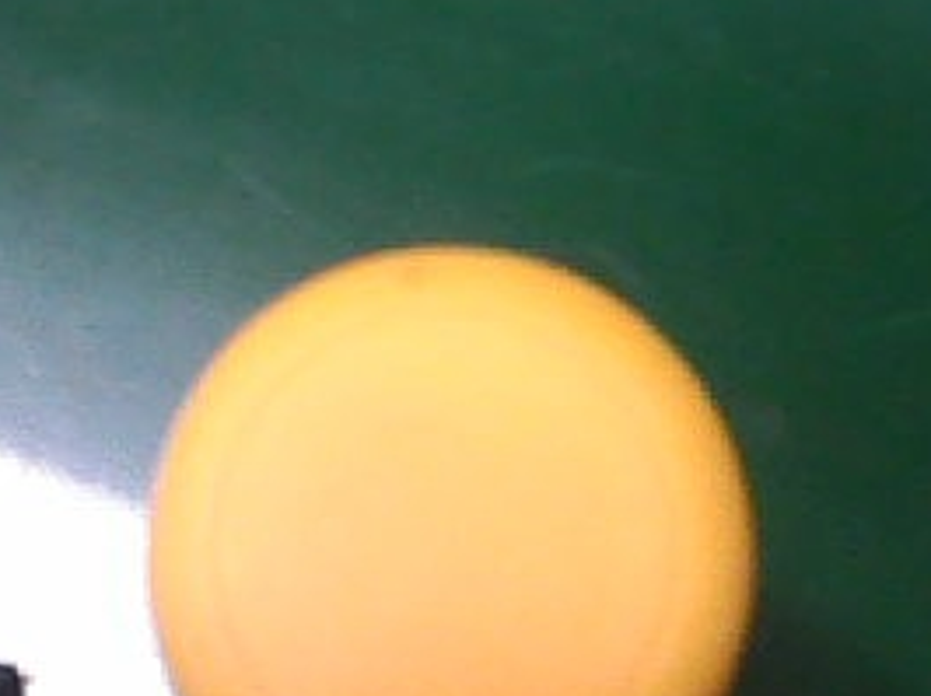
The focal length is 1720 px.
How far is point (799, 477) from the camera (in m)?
0.183
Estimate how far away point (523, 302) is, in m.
0.113
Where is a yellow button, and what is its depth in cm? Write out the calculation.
Pixel: (460, 543)
Opposite edges: (152, 563), (754, 563)
Size in pixels = 754 - 152 = 602 px
True size ~ 3.8 cm
Depth = focal length * true size / size in pixels = 1720 * 3.8 / 602 = 10.9 cm
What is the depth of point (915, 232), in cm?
19.1
